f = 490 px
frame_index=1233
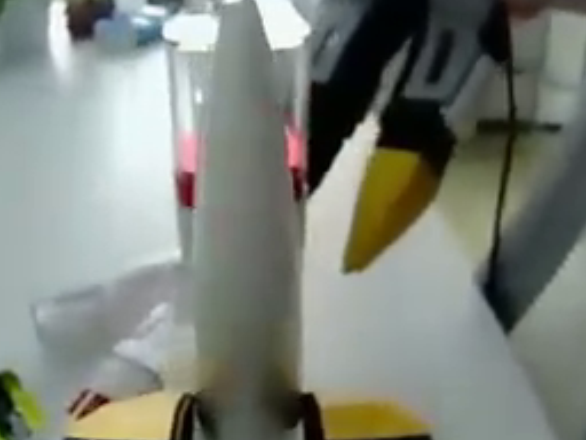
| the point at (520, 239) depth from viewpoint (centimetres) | 27.4 |
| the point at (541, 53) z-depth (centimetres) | 221.2 |
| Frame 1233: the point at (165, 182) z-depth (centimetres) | 39.0 |
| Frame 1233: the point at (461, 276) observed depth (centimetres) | 29.8 |
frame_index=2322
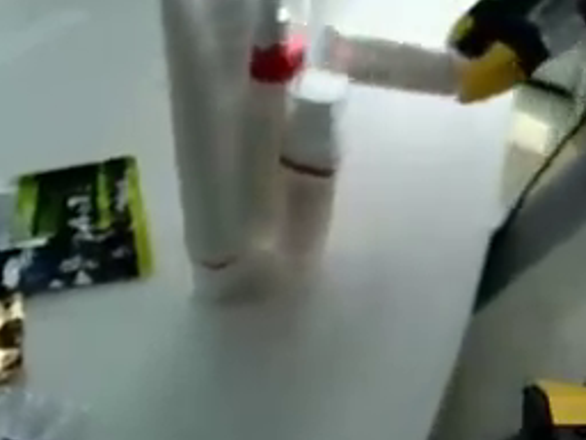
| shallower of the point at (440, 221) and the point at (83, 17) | point at (440, 221) |
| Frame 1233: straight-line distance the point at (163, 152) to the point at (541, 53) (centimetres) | 241.8 |
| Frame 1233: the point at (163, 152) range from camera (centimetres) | 43.7 |
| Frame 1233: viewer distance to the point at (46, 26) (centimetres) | 81.5 |
